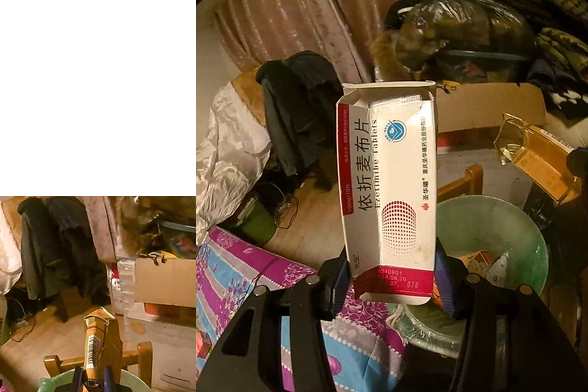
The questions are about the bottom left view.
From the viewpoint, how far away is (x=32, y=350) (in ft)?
4.167

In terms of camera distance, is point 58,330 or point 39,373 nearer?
point 39,373

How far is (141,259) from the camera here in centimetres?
52.9

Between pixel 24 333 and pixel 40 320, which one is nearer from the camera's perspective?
pixel 24 333

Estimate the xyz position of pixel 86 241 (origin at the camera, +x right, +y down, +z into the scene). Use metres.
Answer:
(-0.075, -0.363, 1.178)

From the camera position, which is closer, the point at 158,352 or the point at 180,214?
the point at 180,214

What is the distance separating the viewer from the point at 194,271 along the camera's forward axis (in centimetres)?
43.8

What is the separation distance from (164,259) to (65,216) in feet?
2.685

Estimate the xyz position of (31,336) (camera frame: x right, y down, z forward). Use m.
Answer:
(-0.574, 0.351, 1.433)

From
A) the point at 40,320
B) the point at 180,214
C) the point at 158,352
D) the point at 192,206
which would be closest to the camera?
the point at 192,206

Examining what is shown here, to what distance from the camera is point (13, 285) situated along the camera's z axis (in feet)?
4.782

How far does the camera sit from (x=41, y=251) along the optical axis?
1130mm

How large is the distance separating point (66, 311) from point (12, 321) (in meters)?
0.529

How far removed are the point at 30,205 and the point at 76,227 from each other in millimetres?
347

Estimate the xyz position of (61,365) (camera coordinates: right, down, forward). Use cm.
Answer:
(-8.8, 16.6, 39.2)

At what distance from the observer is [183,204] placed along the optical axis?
0.348 metres

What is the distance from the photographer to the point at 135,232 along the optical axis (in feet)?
1.848

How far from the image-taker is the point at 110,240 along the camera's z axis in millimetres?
1159

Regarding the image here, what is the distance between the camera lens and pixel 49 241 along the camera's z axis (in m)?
1.114

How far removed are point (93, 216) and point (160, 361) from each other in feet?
3.142

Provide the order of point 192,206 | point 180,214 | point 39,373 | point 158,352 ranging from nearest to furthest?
point 192,206
point 180,214
point 158,352
point 39,373

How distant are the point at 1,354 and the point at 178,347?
1.336 metres

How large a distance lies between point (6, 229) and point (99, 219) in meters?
0.873
